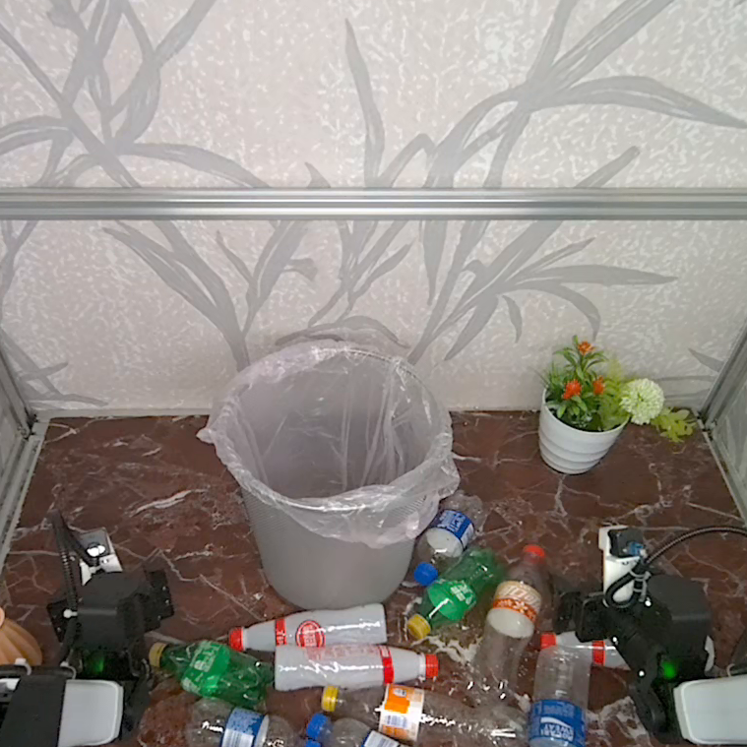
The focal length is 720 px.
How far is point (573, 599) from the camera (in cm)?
86.8
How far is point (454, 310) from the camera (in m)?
1.128
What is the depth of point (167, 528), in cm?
108.7
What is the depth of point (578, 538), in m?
1.075
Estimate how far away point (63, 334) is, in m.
1.140
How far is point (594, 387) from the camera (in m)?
1.052
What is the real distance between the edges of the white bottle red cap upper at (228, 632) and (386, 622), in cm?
20.6
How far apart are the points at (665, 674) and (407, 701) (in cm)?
28.3
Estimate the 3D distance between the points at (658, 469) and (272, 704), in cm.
71.0
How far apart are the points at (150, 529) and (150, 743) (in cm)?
32.4
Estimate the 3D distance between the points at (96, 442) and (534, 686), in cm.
77.7
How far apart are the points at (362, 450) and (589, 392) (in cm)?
34.0
